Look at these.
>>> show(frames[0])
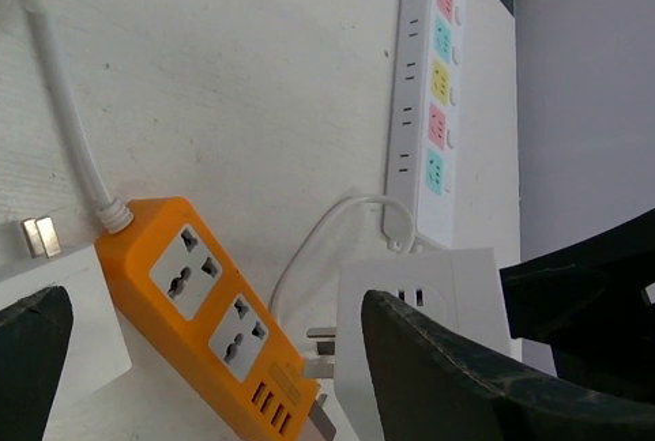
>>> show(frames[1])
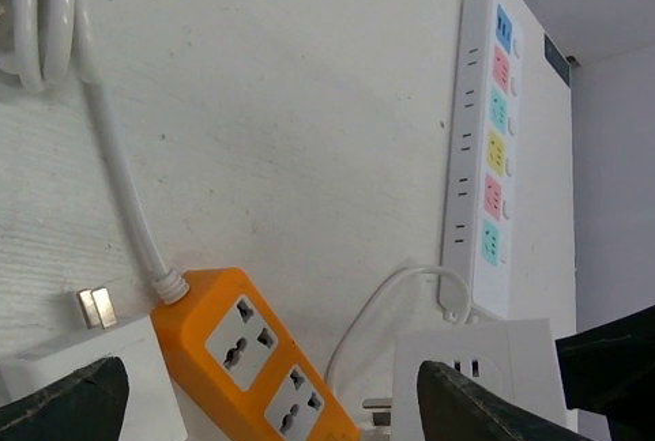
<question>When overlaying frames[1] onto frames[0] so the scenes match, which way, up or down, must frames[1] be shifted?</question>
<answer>up</answer>
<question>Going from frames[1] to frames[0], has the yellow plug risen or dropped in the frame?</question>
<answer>risen</answer>
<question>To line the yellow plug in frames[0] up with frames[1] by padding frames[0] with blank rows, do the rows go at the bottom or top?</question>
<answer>top</answer>
